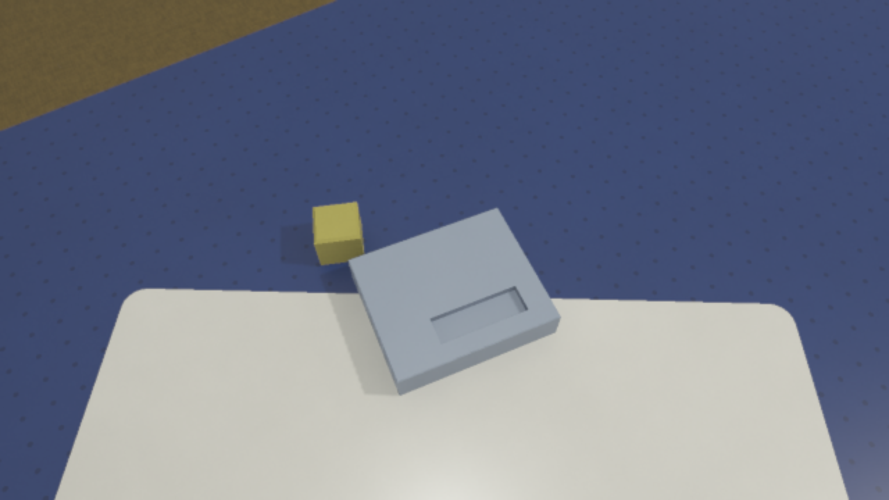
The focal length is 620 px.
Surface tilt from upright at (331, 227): 90 deg
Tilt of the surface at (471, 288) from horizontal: 0 deg
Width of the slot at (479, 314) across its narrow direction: 1.3 cm
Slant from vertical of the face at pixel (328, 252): 0 deg
